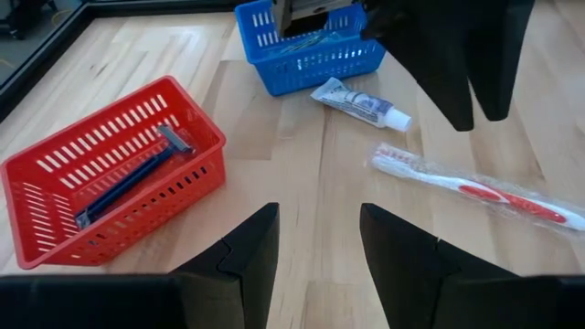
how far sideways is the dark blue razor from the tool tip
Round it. Left: 16 centimeters.
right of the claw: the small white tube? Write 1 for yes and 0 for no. 1
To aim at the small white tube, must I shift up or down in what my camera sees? Up.
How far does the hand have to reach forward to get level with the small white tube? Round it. 19 centimeters.
